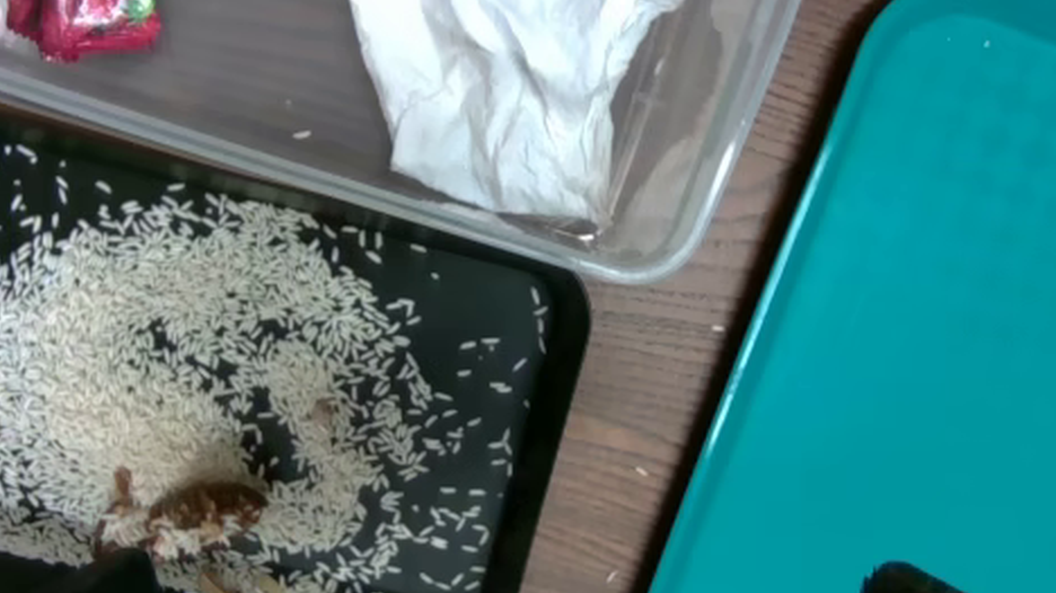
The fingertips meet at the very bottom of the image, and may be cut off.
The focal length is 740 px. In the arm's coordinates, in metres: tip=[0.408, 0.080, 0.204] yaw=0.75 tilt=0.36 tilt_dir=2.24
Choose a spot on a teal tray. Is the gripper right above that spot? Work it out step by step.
Teal tray: pixel (975, 420)
Where the gripper would land: (496, 366)
Error right in the image ~ 0.204 m
Error up in the image ~ -0.022 m
Image right, in the arm's axes = (cos(yaw), sin(yaw)) = (cos(0.75), sin(0.75)) = (0.732, 0.682)
Image up, in the arm's axes = (-sin(yaw), cos(yaw)) = (-0.682, 0.732)
Move = error right * image right + error up * image up = 0.204 * (0.732, 0.682) + (-0.022) * (-0.682, 0.732) = (0.164, 0.123) m
New position = tip + move = (0.408, 0.080) + (0.164, 0.123) = (0.572, 0.203) m
Distance to move = sqrt(0.164**2 + 0.123**2) = 0.205 m
Lined up (within 0.02 m)? 0.205 >= 0.02, so no
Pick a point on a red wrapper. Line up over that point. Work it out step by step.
Red wrapper: pixel (84, 3)
Where the gripper would land: (496, 366)
Error right in the image ~ -0.150 m
Error up in the image ~ 0.133 m
Image right, in the arm's axes = (cos(yaw), sin(yaw)) = (cos(0.75), sin(0.75)) = (0.732, 0.682)
Image up, in the arm's axes = (-sin(yaw), cos(yaw)) = (-0.682, 0.732)
Move = error right * image right + error up * image up = -0.150 * (0.732, 0.682) + 0.133 * (-0.682, 0.732) = (-0.201, -0.005) m
New position = tip + move = (0.408, 0.080) + (-0.201, -0.005) = (0.207, 0.075) m
Distance to move = sqrt((-0.201)**2 + (-0.005)**2) = 0.201 m
Lined up already (within 0.02 m)? 0.201 >= 0.02, so no
